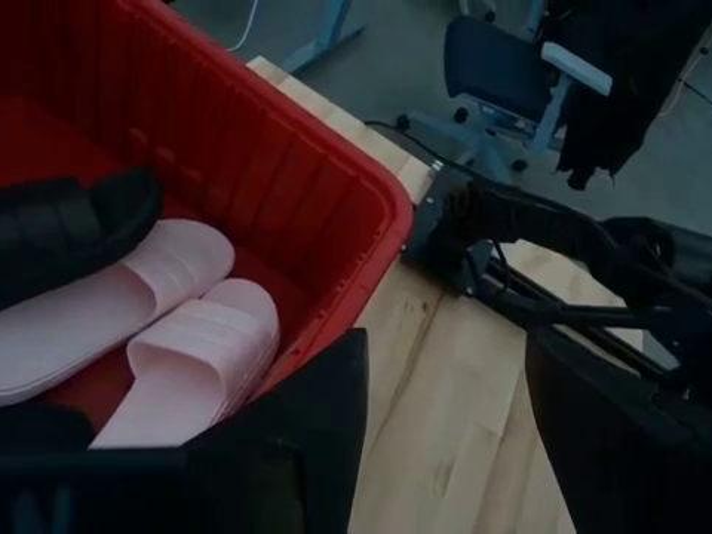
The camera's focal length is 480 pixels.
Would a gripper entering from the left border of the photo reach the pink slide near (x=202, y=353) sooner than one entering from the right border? yes
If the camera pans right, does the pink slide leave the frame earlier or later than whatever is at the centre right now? earlier
